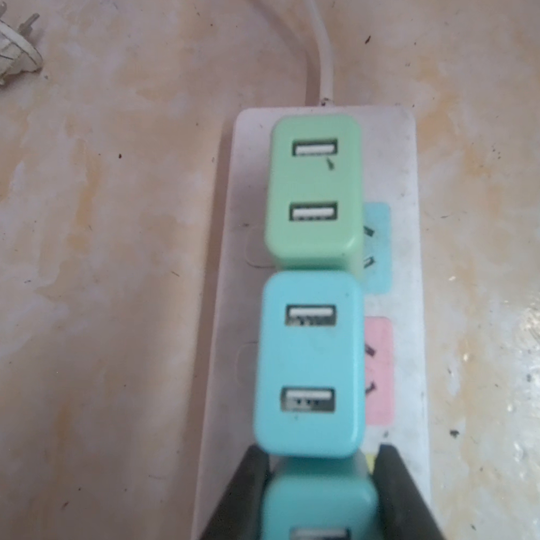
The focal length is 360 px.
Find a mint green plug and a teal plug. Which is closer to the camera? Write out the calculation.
Mint green plug: pixel (316, 177), depth ≈ 9.5 cm
Teal plug: pixel (319, 507), depth ≈ 7.2 cm
Compare the depths: 7.2 < 9.5
Answer: teal plug
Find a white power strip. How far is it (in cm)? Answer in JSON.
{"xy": [397, 416], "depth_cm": 12.2}
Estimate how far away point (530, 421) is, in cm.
14.5
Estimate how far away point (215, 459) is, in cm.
12.2
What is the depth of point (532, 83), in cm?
18.5
